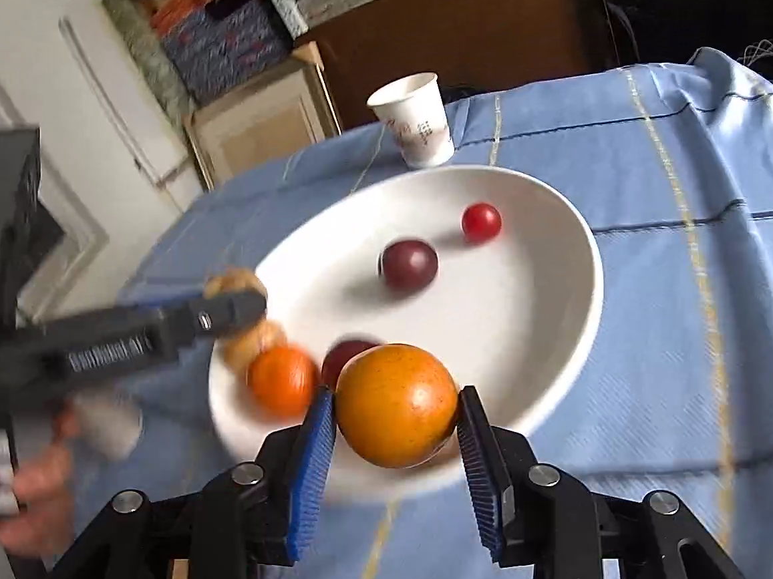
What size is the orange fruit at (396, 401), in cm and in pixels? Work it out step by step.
Real size ~ 3.6 cm
Edges: (396, 344), (396, 468)
Size in pixels = 468 - 344 = 124 px
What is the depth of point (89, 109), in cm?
106.5
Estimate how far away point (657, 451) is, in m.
0.148
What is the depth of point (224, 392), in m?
0.245
